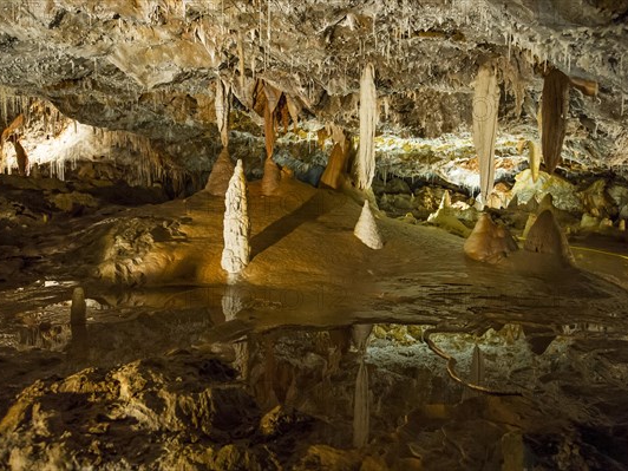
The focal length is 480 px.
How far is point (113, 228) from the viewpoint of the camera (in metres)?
10.6

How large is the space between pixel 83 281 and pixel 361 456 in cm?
738

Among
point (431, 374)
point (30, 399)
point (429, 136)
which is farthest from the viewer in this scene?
point (429, 136)

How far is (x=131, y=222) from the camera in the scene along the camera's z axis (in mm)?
10710

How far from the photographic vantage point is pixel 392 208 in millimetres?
22563

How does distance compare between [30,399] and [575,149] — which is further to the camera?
[575,149]

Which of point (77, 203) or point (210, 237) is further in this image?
point (77, 203)

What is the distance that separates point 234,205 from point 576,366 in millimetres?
6532

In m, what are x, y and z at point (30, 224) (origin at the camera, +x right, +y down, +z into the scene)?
(-7.80, -0.29, 12.92)

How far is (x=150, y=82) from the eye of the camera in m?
11.0

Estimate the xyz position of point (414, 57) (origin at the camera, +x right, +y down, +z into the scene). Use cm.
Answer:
(202, -357, 965)

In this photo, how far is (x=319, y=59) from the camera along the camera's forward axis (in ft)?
32.1

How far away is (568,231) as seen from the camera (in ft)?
56.2

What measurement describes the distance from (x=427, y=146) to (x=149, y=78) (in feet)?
38.2

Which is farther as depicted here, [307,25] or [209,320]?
[307,25]

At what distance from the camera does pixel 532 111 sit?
39.5ft

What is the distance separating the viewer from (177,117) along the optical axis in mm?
15360

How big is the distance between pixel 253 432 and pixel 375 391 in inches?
50.3

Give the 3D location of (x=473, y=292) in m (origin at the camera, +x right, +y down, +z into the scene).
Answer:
(2.94, 1.04, 8.90)

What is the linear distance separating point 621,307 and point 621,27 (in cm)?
491

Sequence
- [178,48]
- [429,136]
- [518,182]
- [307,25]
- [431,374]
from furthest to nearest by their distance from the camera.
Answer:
[518,182] → [429,136] → [178,48] → [307,25] → [431,374]

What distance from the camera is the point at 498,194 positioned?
22512 millimetres

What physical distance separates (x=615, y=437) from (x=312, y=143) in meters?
16.5
